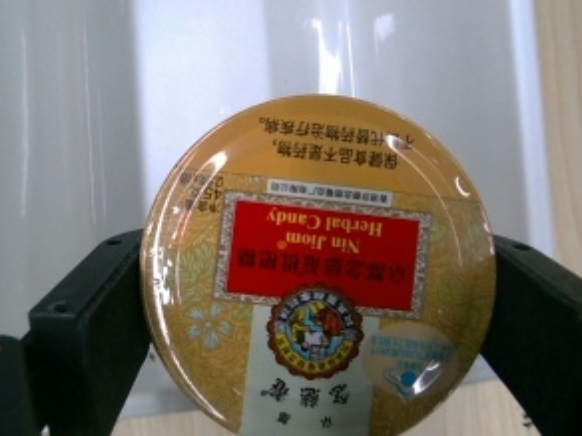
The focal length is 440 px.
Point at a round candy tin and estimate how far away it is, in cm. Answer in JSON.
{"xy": [317, 265], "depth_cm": 8.0}
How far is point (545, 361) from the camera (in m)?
0.074
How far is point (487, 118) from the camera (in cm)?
26.4
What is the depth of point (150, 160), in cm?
24.4
